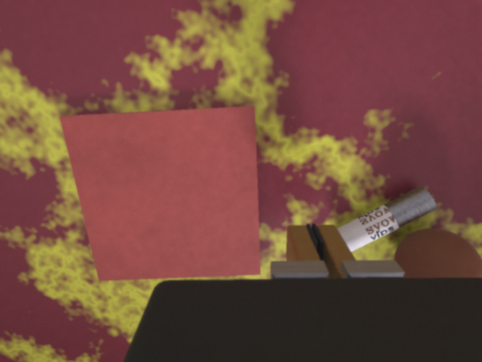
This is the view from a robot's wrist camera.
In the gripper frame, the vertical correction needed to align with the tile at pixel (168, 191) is 0.7 inches up.
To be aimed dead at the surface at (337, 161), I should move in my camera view up.
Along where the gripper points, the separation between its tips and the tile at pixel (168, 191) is 0.8 inches.
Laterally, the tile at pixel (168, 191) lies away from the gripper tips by 2.9 inches to the left.
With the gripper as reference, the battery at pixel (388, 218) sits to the right.
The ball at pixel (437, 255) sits 5.6 inches from the camera.
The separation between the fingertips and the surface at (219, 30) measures 4.3 inches.
